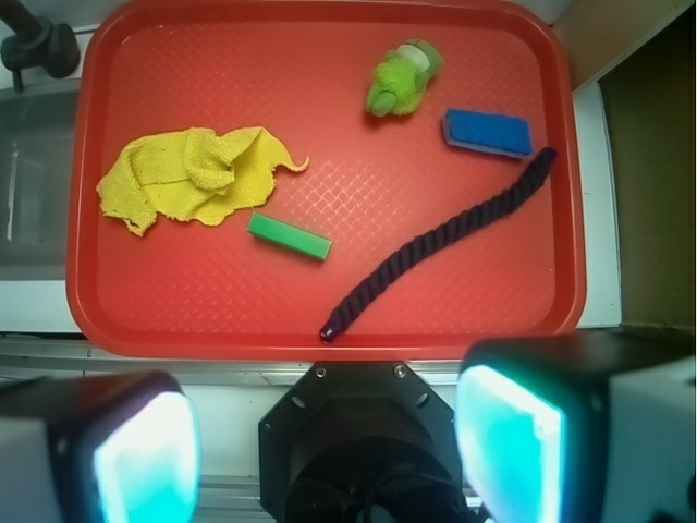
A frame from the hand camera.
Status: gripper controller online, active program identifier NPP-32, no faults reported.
Taking depth into account, what's the distance between the green block at (289,238) and the tray at (196,317)?

3.9 inches

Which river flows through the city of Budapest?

The Danube

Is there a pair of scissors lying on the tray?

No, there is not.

How far back from the lens is the tray at (196,317)?

11.0 inches

Give me the range from the camera to the green block at (289,238).

10.2 inches

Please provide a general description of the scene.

A red tray holds a crumpled yellow cloth, a green block, a blue sponge-like block, a dark twisted rope and a small fuzzy green object. Part of a robotic gripper with two glowing cyan surfaces is visible along the lower edge, and a grey basin appears at the left.

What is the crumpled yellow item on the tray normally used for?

A cloth of this kind is normally used for wiping and cleaning surfaces.

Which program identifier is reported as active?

NPP-32

What distance is the surface at (481,287) from the camera at?

11.2 inches

